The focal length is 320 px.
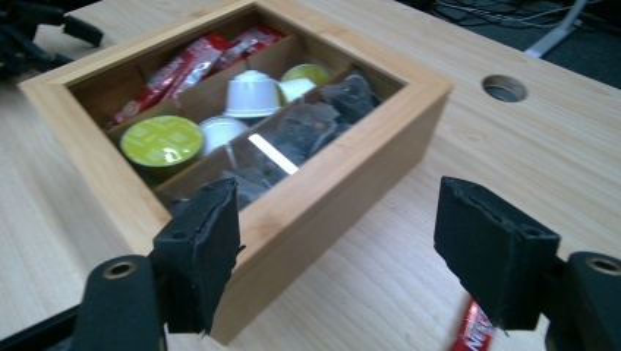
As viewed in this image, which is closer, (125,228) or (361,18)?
(125,228)

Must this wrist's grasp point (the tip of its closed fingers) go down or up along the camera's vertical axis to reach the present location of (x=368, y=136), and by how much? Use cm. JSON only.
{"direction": "up", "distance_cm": 3.1}

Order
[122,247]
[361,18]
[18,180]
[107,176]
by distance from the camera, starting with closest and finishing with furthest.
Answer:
[107,176], [122,247], [18,180], [361,18]

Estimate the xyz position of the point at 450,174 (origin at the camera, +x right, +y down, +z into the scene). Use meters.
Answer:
(0.128, -0.001, 0.290)

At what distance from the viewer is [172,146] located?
220 millimetres

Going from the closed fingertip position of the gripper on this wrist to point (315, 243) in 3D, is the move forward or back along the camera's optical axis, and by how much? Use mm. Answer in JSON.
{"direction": "forward", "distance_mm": 108}

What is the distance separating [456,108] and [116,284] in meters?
0.354

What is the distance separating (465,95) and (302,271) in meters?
0.267

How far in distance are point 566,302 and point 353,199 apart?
0.162 metres

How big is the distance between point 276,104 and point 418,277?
0.175 m

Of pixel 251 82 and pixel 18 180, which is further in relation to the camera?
pixel 18 180

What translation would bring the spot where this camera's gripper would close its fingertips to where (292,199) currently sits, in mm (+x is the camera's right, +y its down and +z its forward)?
(-19, 7, 63)

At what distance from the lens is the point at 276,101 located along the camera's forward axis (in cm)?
26.4

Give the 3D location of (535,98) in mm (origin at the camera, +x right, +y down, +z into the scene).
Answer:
(250, -85, 350)

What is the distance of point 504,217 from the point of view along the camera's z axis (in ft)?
0.239

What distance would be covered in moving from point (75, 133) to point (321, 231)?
17.3cm

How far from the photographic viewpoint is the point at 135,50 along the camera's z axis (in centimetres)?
26.5

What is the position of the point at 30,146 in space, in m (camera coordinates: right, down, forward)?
(-0.280, -0.029, 0.316)

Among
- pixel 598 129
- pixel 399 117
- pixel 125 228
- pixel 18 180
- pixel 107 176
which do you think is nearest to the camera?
pixel 125 228

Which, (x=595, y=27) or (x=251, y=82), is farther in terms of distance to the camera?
(x=595, y=27)

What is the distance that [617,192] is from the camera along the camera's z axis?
0.907 feet

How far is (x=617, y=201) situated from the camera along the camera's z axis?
0.271m

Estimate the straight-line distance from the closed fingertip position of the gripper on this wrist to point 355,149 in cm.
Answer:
8.9

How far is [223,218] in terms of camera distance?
8.2 cm

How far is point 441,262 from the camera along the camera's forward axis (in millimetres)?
241

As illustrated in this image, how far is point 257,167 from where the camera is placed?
228 mm

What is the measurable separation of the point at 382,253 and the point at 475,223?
174 mm
